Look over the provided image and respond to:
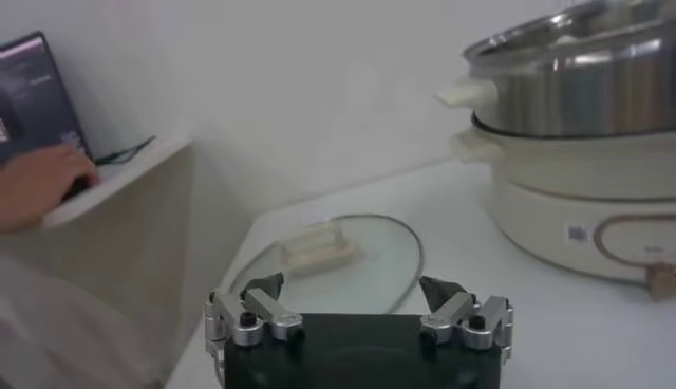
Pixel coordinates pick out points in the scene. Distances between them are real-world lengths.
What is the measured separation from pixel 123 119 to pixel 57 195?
13.44 inches

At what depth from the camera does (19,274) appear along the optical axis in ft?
2.830

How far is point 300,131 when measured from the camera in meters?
0.687

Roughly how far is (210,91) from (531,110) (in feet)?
1.879

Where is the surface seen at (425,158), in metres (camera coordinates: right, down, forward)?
(0.170, -0.075, 0.692)

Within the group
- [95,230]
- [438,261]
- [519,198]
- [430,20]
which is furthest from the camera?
[95,230]

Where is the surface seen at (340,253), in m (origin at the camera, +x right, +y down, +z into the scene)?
(0.001, 0.075, 0.459)

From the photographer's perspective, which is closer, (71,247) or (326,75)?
(326,75)

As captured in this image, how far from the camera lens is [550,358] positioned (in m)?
0.278

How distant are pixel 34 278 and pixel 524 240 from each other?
3.604 feet

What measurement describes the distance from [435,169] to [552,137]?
0.378 m

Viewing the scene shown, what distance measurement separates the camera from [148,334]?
0.924 m

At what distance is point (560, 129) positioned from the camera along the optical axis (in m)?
0.277

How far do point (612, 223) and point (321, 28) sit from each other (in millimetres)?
525

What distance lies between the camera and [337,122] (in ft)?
2.215

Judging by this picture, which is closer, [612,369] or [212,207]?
[612,369]

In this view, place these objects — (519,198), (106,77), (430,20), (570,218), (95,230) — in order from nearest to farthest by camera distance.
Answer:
1. (570,218)
2. (519,198)
3. (430,20)
4. (106,77)
5. (95,230)

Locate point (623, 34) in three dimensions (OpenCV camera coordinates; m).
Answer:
(0.185, -0.105, 0.224)

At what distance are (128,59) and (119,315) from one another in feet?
2.117

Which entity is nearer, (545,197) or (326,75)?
(545,197)

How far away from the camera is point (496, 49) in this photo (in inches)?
15.98

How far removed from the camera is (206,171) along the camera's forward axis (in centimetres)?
73.3

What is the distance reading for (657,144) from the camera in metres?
0.239
